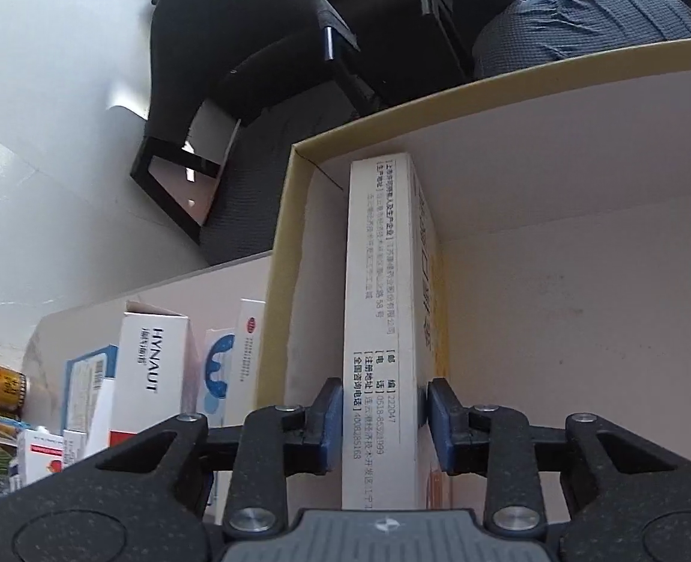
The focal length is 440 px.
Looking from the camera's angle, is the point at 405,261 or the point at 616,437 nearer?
the point at 616,437

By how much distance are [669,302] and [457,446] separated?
0.156 meters

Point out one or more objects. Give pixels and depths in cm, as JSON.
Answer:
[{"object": "thin white box", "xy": [379, 324], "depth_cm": 13.3}]

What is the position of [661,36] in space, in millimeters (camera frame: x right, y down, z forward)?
(523, -420, 538)

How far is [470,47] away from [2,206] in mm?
909

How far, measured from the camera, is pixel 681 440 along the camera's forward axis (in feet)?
0.494

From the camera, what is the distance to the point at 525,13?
694mm

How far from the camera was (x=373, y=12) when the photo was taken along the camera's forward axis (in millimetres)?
785

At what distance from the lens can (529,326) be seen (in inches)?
7.88

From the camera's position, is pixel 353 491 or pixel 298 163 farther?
pixel 298 163

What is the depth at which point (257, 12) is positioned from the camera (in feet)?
2.637

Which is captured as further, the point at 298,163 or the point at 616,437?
the point at 298,163

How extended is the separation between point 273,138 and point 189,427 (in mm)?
868

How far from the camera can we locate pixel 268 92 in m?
0.982

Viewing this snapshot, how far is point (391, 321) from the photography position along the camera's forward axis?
132 millimetres

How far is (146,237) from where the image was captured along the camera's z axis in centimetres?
91.7

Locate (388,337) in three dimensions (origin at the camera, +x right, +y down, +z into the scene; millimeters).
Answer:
(12, 16, 130)

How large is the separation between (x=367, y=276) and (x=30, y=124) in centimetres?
85.4
